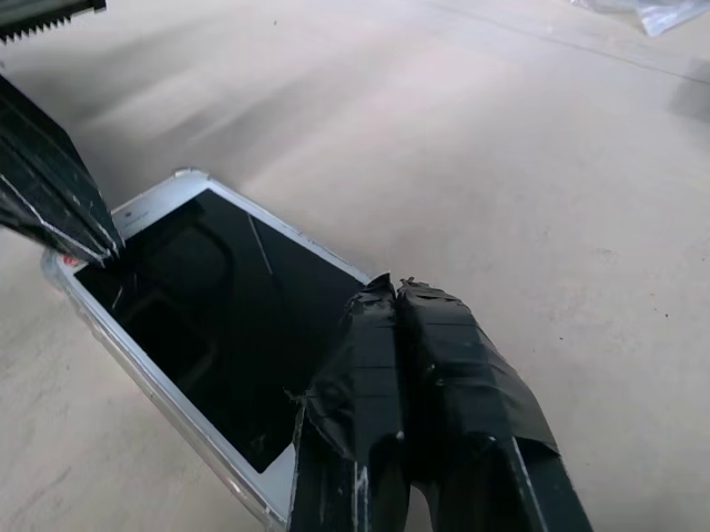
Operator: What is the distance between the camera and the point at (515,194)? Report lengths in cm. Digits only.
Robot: 15.7
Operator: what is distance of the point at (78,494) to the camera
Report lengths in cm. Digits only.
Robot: 9.8
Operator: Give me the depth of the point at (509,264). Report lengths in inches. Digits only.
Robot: 5.4
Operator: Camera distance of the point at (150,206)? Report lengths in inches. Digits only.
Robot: 5.8
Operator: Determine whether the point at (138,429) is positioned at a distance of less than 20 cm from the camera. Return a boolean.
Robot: True
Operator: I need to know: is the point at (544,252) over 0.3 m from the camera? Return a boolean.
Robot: False
